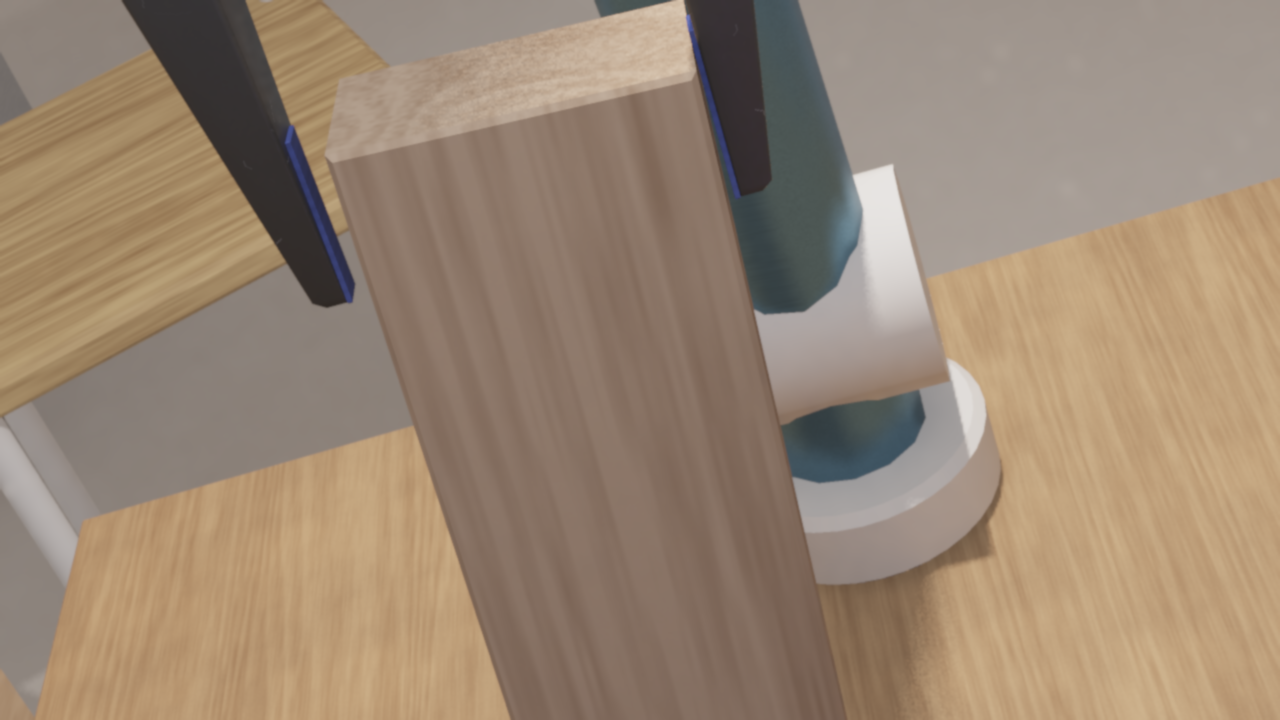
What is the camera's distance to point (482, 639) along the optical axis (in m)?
0.843

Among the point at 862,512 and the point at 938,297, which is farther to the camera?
the point at 938,297

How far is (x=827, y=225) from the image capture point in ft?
2.388

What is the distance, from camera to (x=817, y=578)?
31.56 inches

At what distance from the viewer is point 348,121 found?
325 mm

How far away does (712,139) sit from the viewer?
0.320 m

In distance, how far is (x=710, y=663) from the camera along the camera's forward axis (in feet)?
1.195

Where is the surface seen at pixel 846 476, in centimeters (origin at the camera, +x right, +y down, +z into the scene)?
(7.6, 4.3, 79.5)

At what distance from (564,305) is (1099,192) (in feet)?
6.028

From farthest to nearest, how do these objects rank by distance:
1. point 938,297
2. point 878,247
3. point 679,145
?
point 938,297, point 878,247, point 679,145

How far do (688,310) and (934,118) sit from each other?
2.006 meters

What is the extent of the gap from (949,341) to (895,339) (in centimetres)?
15.7

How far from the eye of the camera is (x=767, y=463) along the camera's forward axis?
13.58 inches

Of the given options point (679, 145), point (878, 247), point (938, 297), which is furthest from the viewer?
point (938, 297)

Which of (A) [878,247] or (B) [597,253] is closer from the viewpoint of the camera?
(B) [597,253]

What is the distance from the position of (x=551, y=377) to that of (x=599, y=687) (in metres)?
0.061

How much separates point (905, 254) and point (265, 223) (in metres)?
0.435

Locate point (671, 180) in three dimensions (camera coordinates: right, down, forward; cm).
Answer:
(0.5, -2.7, 31.9)

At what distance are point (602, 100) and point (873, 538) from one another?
490 mm

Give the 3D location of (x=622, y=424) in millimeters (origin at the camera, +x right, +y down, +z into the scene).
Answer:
(-3, 10, 340)

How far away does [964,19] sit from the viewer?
7.999ft

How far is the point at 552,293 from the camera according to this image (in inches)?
12.90

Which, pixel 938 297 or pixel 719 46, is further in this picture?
pixel 938 297
